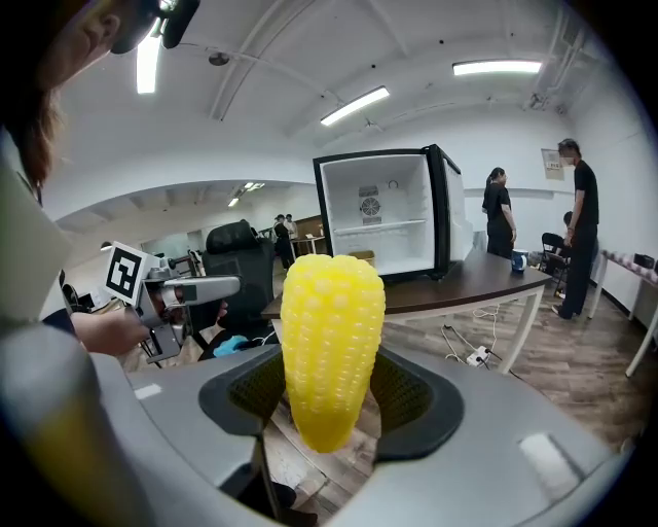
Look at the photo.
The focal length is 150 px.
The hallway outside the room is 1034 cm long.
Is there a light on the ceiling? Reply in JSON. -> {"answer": "yes"}
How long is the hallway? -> The hallway is 1034 cm long.
Please report the distance between the lens and pixel (x=272, y=306). No need to be exact. -> 0.56 metres
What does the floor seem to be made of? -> It seems to be made of wood or wood-look planks.
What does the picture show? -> A gripper holds a yellow toy-like ear of corn in a white room, with an open fridge-like box on a table and several people around.
Find the depth of the corn near (x=331, y=346). No need to be exact. -> 0.08 metres
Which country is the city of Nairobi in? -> Kenya
